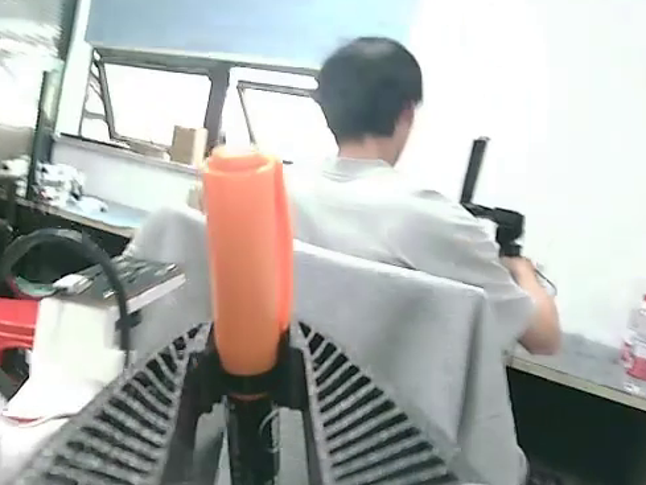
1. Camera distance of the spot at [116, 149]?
2.23 meters
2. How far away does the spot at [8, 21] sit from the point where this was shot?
2.31 meters
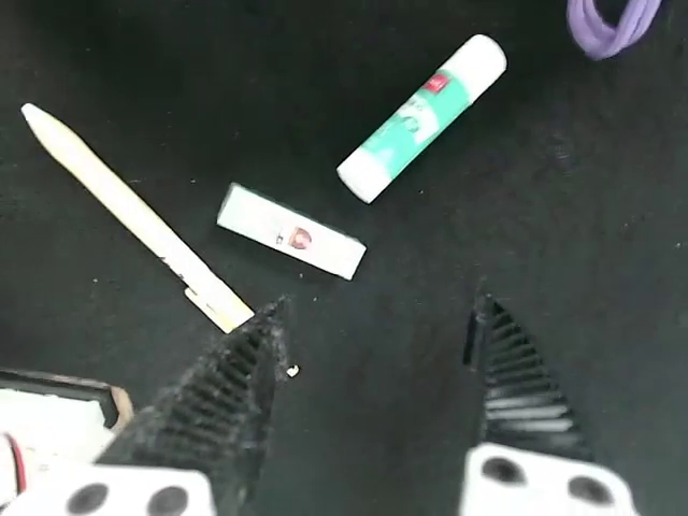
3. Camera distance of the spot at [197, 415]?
0.09 meters
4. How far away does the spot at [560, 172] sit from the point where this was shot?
0.24 meters
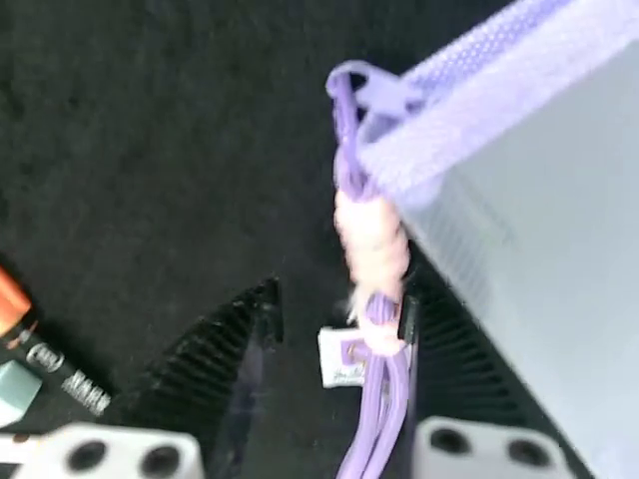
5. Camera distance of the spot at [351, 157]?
0.11 meters
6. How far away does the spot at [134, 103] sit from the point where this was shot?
0.11 meters
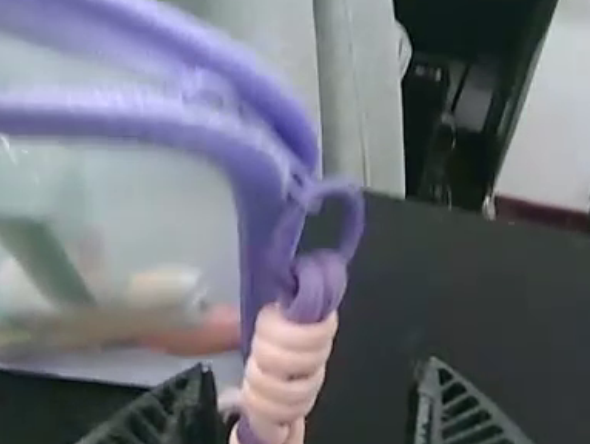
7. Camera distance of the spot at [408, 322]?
0.32 meters
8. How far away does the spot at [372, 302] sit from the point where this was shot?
0.33 meters
